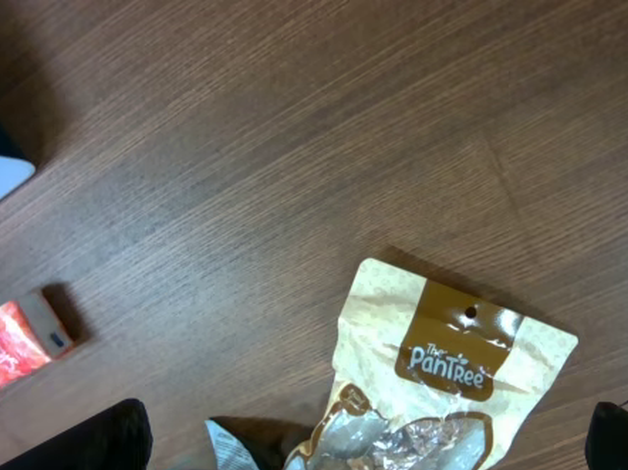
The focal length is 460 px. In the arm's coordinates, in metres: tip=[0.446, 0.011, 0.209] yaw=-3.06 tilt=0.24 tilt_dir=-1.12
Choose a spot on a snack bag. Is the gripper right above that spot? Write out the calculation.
Snack bag: at (446, 362)
Going straight down, the gripper lands at: (399, 241)
Gap right in the image ≈ 0.033 m
Gap up in the image ≈ -0.074 m
Image right, in the arm's axes = (cos(yaw), sin(yaw)) = (cos(-3.06), sin(-3.06)) = (-0.997, -0.082)
Image up, in the arm's axes = (-sin(yaw), cos(yaw)) = (0.082, -0.997)
Move = gap right × image right + gap up × image up = 0.033 × (-0.997, -0.082) + (-0.074) × (0.082, -0.997) = (-0.039, 0.071) m
Target = tip + move = (0.446, 0.011) + (-0.039, 0.071) = (0.407, 0.082) m
Distance to move = √((-0.039)² + 0.071²) = 0.081 m
Lined up (within 0.02 m)? 0.081 ≥ 0.02, so no
